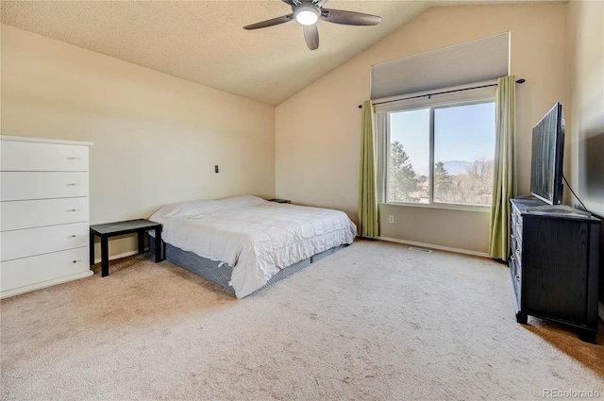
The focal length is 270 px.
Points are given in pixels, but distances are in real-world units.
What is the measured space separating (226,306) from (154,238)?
179cm

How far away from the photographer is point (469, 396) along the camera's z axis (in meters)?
1.33

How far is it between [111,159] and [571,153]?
5.12 meters

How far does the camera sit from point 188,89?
4.10 m

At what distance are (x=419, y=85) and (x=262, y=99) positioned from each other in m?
2.76

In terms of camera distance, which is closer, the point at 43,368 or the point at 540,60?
the point at 43,368

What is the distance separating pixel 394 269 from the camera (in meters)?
3.11

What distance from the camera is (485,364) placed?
1.56m

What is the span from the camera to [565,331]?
1868mm

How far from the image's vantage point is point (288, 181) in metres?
5.52

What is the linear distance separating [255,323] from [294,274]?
987mm

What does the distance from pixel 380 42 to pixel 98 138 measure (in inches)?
161

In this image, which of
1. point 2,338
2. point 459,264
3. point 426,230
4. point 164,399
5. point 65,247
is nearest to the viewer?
point 164,399

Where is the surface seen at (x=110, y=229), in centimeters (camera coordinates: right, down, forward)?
(-207, 32, 296)

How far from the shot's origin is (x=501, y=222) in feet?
10.8

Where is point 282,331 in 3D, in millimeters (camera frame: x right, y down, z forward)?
(-135, 917, 1909)

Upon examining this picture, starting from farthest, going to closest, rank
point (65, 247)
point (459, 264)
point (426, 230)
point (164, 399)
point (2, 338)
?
point (426, 230) → point (459, 264) → point (65, 247) → point (2, 338) → point (164, 399)

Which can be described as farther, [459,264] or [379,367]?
[459,264]

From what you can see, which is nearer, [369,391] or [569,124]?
[369,391]

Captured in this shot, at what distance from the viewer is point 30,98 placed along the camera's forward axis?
2.77m

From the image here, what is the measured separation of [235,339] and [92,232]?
225 cm

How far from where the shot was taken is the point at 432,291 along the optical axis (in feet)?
8.36

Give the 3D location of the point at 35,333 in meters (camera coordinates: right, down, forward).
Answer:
(-1.82, 0.91, 1.87)
